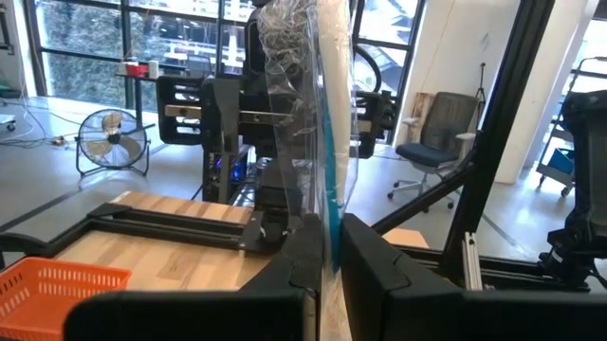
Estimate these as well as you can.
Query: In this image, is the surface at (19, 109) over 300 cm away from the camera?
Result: Yes
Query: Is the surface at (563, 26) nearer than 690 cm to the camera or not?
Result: Yes
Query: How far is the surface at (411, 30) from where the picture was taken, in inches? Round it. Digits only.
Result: 143
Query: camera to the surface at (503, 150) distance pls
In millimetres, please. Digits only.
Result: 517
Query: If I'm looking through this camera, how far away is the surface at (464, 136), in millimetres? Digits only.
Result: 2893
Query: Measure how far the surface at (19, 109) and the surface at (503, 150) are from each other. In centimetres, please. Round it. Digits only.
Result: 536
